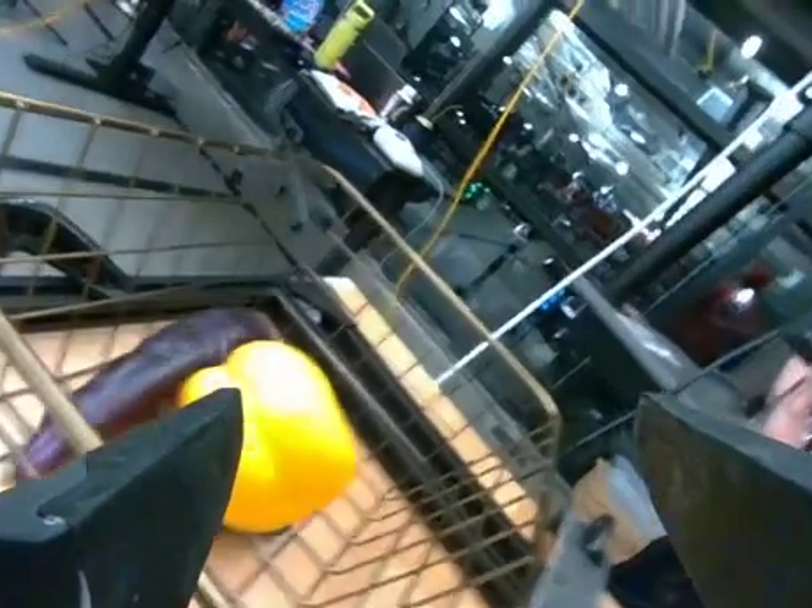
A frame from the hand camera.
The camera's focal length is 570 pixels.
From the wrist camera's view, which side of the yellow lemon faces toward the gripper: right or left?
right
Which side of the yellow lemon, left or right from the camera's view, is nearer to the long purple eggplant for a hand to reach in?
left
Is more or less of the long purple eggplant found on the photo's right half than on its left half?
less
